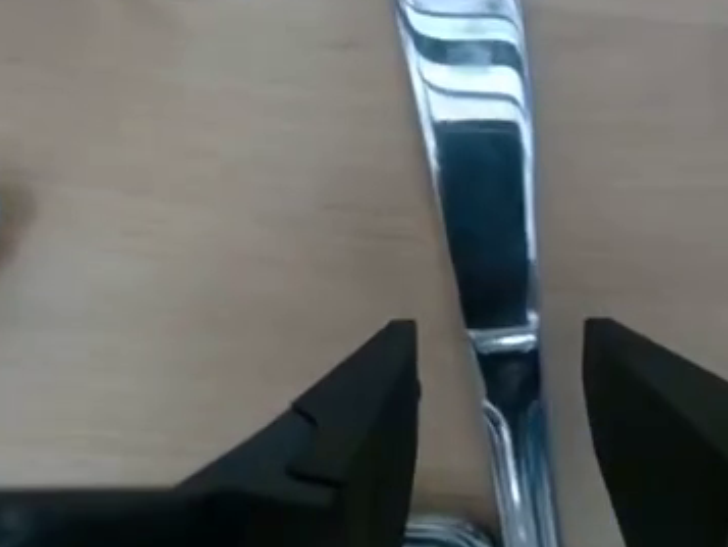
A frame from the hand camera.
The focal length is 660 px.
What's the distance from my viewpoint to the point at (231, 156), in meters? Number only.

0.121

If I'm looking through this camera, how far away is the point at (170, 358), in meters? Number only.

0.127

What depth would a depth sensor at the camera report for the point at (366, 35), in meters? Number only.

0.115

Could you check if the point at (29, 98) is closer to the camera than 0.2 m? Answer yes or no.

yes

Where along the depth axis is the point at (514, 274), counting from the camera, in meters? Number only.

0.111

What's the z-distance of the point at (523, 435) from the camera, in meters? Number only.

0.115

what is distance between the point at (514, 274) and the point at (170, 358)
In meters, please. Number only.

0.064

What is the depth value of the point at (718, 115), in meters? Number only.

0.107

